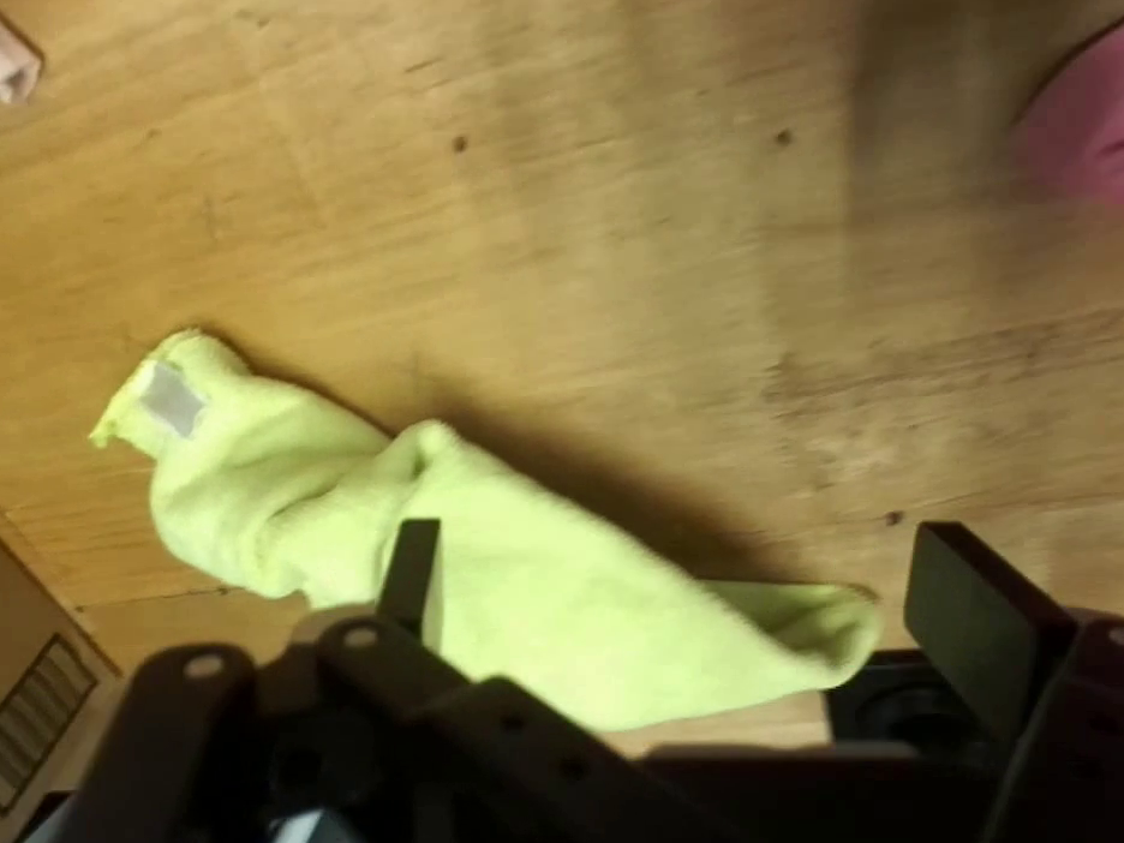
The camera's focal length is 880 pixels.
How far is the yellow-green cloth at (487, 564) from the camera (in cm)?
32.4
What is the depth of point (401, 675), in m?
0.11
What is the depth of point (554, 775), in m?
0.08
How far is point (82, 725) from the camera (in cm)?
44.4
